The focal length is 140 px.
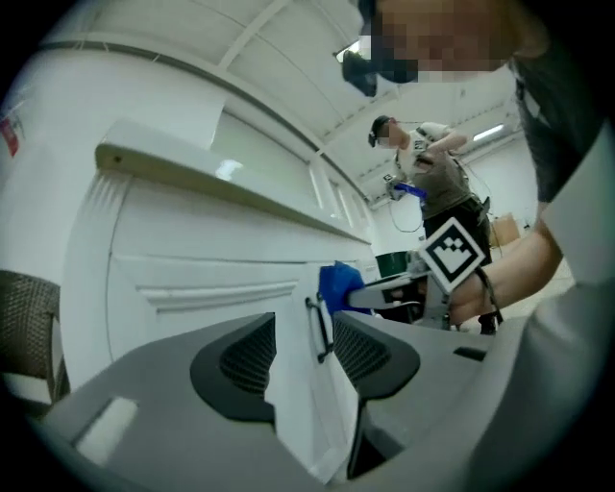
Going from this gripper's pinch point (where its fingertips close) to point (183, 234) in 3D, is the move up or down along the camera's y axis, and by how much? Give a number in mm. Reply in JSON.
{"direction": "up", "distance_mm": 63}

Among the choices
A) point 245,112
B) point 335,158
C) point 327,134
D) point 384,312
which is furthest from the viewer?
point 335,158

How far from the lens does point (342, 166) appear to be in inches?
112.40

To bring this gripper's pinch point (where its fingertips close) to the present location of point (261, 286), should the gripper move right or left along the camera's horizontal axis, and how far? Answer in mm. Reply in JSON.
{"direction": "left", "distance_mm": 72}

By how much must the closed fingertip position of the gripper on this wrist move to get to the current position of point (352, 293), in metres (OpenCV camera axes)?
(0.062, 0.025, 0.101)

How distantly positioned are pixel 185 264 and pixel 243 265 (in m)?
0.07

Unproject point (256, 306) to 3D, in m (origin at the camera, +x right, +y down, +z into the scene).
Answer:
(-0.070, 0.088, 0.186)

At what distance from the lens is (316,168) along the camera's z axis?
2312 mm

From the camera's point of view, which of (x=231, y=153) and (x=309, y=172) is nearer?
(x=231, y=153)

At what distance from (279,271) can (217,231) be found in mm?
114

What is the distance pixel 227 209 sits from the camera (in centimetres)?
19.7

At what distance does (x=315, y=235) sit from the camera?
1.214ft

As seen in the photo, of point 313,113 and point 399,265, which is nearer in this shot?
point 399,265

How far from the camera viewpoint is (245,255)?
198mm

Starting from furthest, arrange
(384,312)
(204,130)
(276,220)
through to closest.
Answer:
(204,130)
(276,220)
(384,312)

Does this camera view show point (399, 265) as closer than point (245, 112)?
Yes

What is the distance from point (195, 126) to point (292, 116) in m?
1.49

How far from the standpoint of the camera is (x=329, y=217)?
0.41 metres

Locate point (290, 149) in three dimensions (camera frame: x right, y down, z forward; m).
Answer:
(-0.248, -1.486, 2.061)

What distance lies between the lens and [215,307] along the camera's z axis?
0.14 metres

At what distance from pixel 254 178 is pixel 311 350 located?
312 millimetres

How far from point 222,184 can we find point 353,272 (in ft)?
0.78

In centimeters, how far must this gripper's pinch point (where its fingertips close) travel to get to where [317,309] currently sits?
16.0

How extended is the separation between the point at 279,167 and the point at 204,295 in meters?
1.80

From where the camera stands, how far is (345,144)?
2442 millimetres

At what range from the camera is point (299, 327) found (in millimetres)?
227

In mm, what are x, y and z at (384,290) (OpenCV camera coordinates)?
(105, 64, 175)
